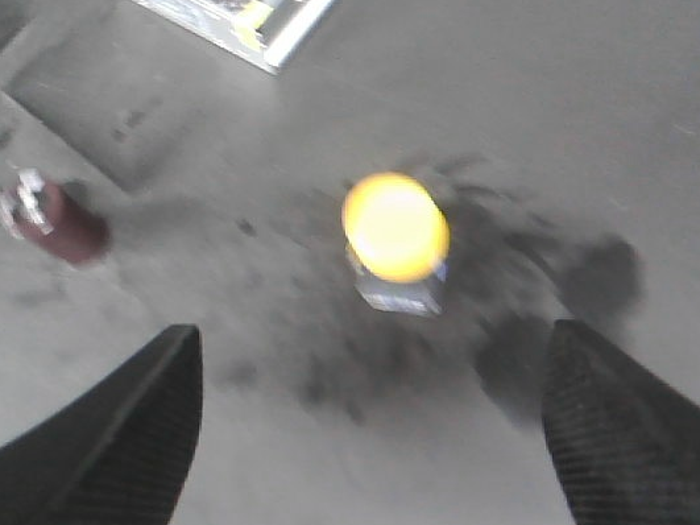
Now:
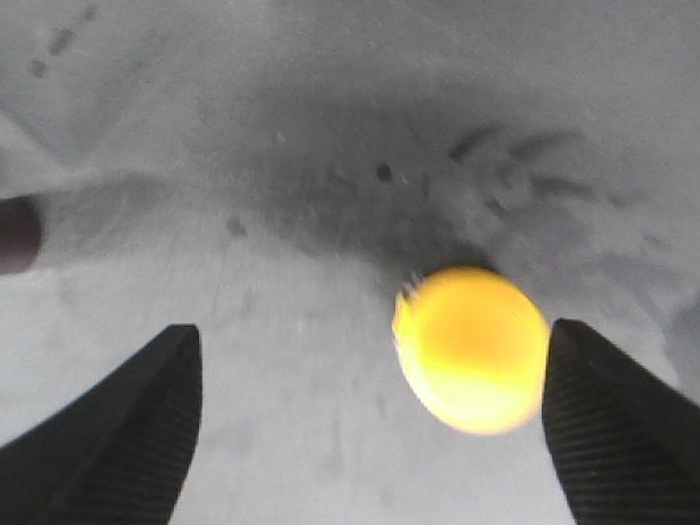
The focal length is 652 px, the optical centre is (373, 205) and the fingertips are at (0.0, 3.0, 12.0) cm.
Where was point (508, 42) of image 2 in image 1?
[432, 105]
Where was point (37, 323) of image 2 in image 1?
[100, 301]
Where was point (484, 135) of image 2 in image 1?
[418, 160]
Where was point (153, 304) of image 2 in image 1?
[186, 283]
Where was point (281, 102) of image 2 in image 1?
[280, 147]
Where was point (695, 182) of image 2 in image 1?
[567, 183]
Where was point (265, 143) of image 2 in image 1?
[268, 172]
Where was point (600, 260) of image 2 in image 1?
[504, 235]
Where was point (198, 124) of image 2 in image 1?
[223, 164]
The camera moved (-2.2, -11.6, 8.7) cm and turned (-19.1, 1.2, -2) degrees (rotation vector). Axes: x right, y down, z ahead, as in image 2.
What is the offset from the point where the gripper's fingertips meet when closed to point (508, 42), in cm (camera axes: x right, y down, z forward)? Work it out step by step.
Match in image 1: (432, 105)
Lens distortion: small
Without the rotation = (432, 105) rotated by (19.1, -1.2, 2) degrees = (432, -136)
Shift in y = -136 − 42 = -178 px
Pixels from centre = -136 − 205 = -341 px
Depth = (focal length × move down − pixels from centre × move ahead) ÷ shift = (652 × (-11.6) − (-341) × 8.7) ÷ (-178) = (-7563.2 − (-2966.7)) ÷ (-178) = -4596.5 ÷ (-178) = 25.8 cm
Right of the camera = (x − centre x) × depth ÷ focal length = (508 − 373) × 25.8 ÷ 652 = 5.3 cm
Down from the camera = (y − centre y) × depth ÷ focal length = (42 − 205) × 25.8 ÷ 652 = -6.5 cm
Offset = (right, down, depth) − fingertips = (5.3, -6.5, 25.8) − (0.0, 3.0, 12.0) = (5.3, -9.5, 13.8) cm
Between the fingers? no
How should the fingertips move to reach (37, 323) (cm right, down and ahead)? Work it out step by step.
Match in image 1: (100, 301)
Lens distortion: small
Without the rotation = (100, 301) rotated by (19.1, -1.2, 2) degrees = (82, 71)
Shift in y = 71 − 323 = -252 px
Pixels from centre = 71 − 205 = -134 px
Depth = (focal length × move down − pixels from centre × move ahead) ÷ shift = (652 × (-11.6) − (-134) × 8.7) ÷ (-252) = (-7563.2 − (-1165.8)) ÷ (-252) = -6397.4 ÷ (-252) = 25.4 cm
Right of the camera = (x − centre x) × depth ÷ focal length = (37 − 373) × 25.4 ÷ 652 = -13.1 cm
Down from the camera = (y − centre y) × depth ÷ focal length = (323 − 205) × 25.4 ÷ 652 = 4.6 cm
Offset = (right, down, depth) − fingertips = (-13.1, 4.6, 25.4) − (0.0, 3.0, 12.0) = (-13.1, 1.6, 13.4) cm
Between the fingers? no
